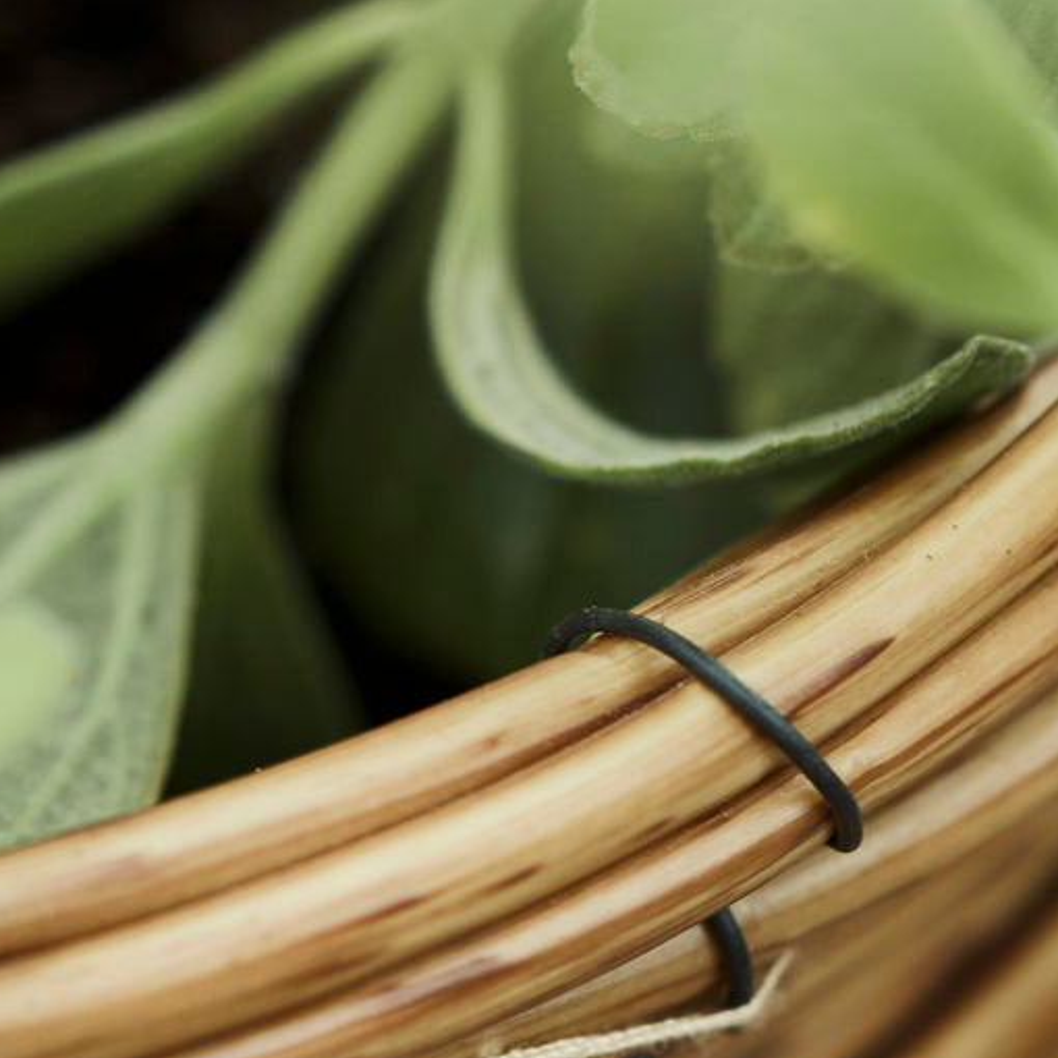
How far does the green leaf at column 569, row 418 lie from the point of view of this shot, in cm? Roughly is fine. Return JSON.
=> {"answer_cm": 25}
